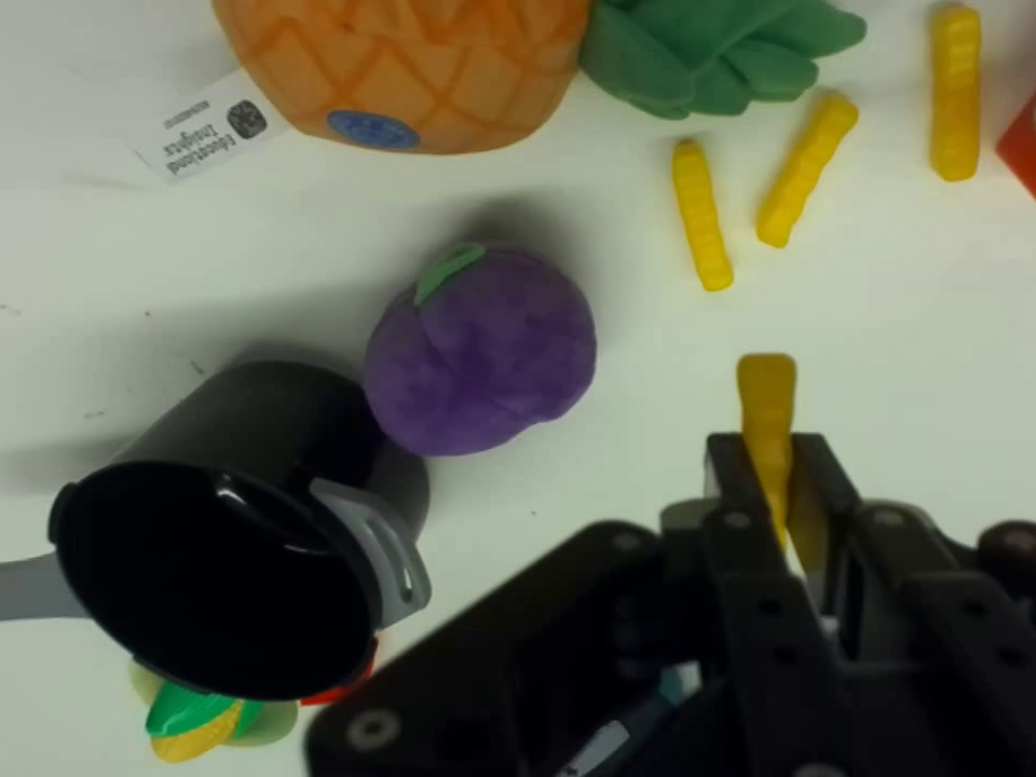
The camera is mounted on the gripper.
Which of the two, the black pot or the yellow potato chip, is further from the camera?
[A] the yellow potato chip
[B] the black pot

[B]

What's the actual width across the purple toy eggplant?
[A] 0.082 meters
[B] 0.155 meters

[A]

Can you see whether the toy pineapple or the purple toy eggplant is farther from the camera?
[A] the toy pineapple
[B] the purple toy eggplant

[B]

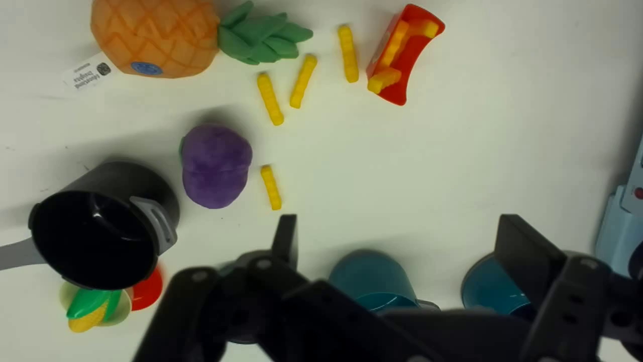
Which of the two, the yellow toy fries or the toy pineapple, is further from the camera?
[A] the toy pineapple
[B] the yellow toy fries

[B]

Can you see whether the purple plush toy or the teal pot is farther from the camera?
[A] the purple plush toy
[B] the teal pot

[B]

